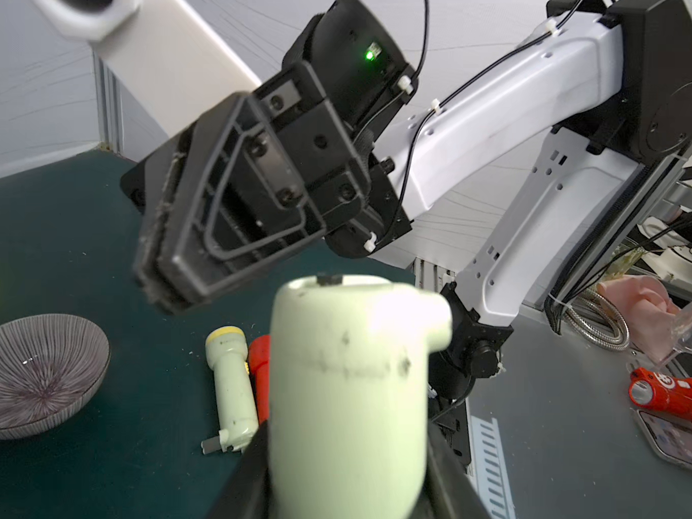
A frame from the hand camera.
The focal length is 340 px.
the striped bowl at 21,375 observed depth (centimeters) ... 32.0
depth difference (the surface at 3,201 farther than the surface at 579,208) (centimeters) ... 19.6
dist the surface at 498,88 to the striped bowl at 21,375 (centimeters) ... 47.1
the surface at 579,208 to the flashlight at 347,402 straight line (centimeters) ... 33.7
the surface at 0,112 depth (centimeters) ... 54.4
